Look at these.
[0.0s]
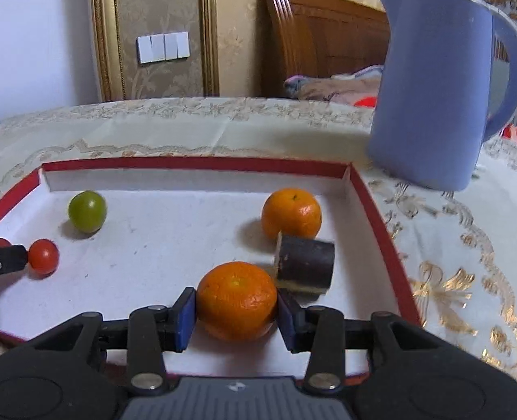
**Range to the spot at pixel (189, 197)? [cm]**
26.5

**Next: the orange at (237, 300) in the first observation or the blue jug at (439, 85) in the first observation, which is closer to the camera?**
orange

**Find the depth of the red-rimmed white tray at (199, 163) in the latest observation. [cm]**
26.3

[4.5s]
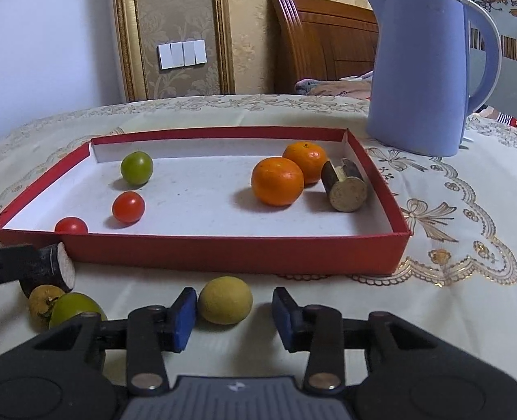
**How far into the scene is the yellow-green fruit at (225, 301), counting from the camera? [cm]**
13.4

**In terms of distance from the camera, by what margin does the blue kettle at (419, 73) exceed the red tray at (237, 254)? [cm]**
14.3

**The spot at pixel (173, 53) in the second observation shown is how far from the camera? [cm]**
90.8

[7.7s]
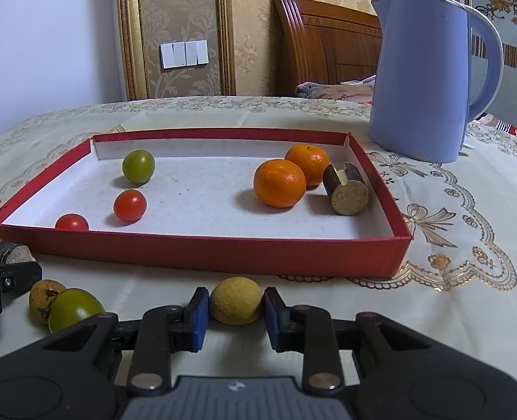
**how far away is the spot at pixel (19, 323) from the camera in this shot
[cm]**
13.9

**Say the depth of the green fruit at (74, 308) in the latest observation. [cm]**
12.7

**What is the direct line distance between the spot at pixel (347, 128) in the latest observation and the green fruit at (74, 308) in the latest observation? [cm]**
43.8

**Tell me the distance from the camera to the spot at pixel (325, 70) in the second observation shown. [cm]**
121.5

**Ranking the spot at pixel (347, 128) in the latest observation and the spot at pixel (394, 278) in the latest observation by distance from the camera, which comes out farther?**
spot at pixel (347, 128) in the latest observation

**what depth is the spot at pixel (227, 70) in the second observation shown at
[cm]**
105.4

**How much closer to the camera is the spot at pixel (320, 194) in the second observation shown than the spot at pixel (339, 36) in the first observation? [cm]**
92.4

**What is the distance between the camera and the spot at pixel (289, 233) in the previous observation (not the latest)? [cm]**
22.1

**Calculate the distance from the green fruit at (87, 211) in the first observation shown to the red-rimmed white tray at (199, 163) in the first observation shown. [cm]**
10.6

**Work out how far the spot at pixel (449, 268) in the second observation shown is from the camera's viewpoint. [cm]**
18.1

